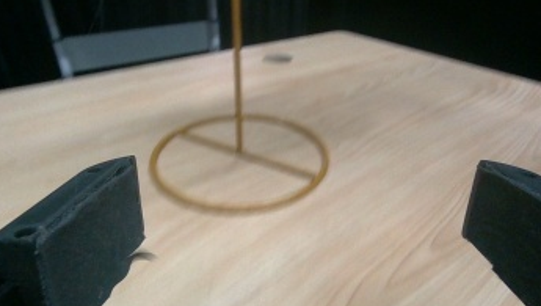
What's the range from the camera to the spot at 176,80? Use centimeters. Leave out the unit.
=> 48.2
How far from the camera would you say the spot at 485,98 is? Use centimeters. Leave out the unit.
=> 45.2
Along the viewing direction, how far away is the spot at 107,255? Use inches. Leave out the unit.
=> 2.8
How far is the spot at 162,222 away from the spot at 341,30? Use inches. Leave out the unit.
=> 61.5
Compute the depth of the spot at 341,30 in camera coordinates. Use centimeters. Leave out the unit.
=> 161.2
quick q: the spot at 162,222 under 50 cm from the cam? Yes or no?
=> Yes.
